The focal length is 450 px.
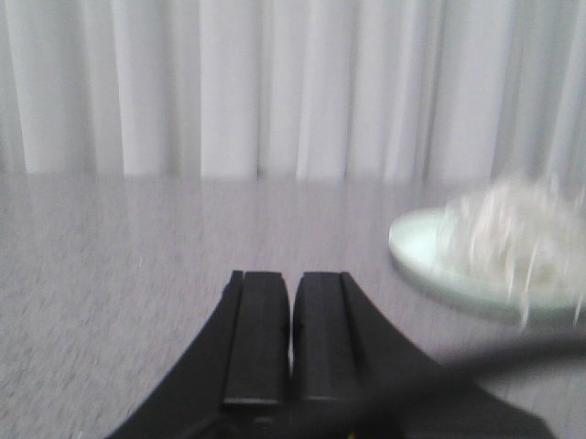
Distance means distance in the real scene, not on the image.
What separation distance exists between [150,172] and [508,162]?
60.2cm

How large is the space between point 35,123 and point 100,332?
538mm

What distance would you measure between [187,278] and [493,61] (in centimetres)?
57.4

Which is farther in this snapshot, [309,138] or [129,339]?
[309,138]

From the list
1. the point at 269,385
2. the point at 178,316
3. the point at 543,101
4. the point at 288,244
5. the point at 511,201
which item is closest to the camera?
the point at 269,385

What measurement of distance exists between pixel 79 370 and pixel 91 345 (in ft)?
0.09

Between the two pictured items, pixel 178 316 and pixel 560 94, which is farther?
pixel 560 94

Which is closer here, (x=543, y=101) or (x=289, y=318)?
(x=289, y=318)

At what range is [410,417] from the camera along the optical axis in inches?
2.48

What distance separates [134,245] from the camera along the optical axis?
45.4cm

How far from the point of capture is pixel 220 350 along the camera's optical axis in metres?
0.08

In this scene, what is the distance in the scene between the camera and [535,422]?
2.47 inches

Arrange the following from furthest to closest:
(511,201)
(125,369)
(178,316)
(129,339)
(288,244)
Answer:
(288,244)
(511,201)
(178,316)
(129,339)
(125,369)

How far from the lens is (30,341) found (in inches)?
11.56

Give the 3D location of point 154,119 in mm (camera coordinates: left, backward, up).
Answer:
(225, -726, 129)

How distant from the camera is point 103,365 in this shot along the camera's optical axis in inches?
10.77

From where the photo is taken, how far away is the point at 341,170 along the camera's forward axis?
2.435 ft

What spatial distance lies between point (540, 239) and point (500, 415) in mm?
317

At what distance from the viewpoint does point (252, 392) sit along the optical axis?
0.236 feet

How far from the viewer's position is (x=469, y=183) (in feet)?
2.42

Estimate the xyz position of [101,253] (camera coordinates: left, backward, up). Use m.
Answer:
(0.184, -0.432, -0.052)

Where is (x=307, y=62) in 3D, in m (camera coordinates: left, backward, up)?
(-0.020, -0.682, 0.207)

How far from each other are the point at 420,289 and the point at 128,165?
53.5 centimetres
